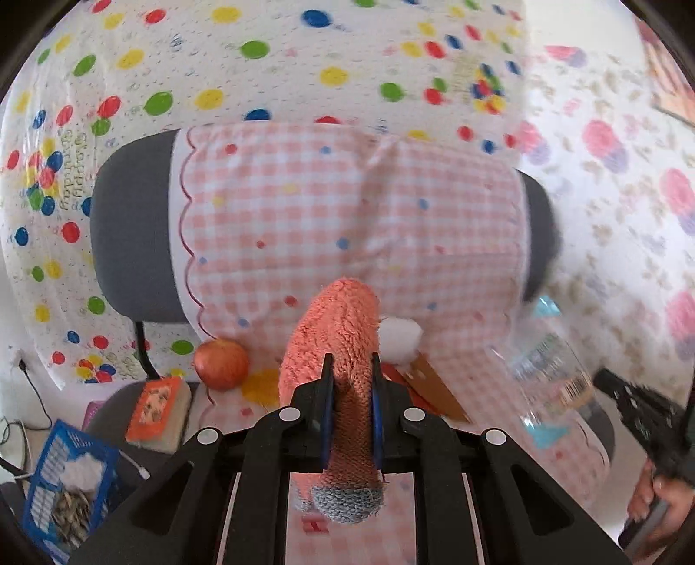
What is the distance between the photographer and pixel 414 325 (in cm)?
40.7

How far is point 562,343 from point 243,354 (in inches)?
30.73

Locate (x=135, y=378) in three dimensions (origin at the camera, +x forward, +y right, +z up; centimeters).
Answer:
(48.9, -53.8, -20.7)

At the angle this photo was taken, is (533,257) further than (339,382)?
Yes

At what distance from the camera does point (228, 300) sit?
329 millimetres

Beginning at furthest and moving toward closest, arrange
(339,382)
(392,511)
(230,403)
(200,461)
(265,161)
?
(230,403) > (265,161) > (392,511) > (339,382) > (200,461)

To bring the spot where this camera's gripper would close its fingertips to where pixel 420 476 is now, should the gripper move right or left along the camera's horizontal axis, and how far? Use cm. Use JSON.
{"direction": "right", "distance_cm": 1.7}

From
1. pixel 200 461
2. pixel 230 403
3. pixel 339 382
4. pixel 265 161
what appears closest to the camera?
pixel 200 461

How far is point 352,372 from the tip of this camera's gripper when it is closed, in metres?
0.026

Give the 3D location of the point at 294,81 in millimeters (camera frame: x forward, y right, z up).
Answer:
(341, -94, 366)

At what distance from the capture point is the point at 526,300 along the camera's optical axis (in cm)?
46.9

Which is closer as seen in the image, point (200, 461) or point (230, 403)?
point (200, 461)

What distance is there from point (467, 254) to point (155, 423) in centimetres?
50.2

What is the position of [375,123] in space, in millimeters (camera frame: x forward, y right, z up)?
(435, 49, 330)

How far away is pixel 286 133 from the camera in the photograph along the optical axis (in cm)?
29.0

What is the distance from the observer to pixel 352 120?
41.7 cm

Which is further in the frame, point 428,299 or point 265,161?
point 428,299

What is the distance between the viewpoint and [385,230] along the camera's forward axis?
13.65 inches

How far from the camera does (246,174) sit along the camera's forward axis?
0.946ft

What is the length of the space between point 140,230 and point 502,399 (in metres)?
0.585

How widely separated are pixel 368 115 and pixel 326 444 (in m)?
0.523

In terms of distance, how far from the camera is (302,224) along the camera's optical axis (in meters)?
0.312

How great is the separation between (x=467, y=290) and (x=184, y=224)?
0.439 metres

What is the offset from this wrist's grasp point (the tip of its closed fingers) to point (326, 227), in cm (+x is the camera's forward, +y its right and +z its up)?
(18.6, -2.8, 11.8)

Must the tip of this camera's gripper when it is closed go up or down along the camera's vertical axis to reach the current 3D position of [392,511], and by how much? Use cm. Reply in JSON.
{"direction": "down", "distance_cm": 17.6}

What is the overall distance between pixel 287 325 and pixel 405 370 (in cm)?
19.0

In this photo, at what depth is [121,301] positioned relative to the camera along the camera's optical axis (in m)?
0.286
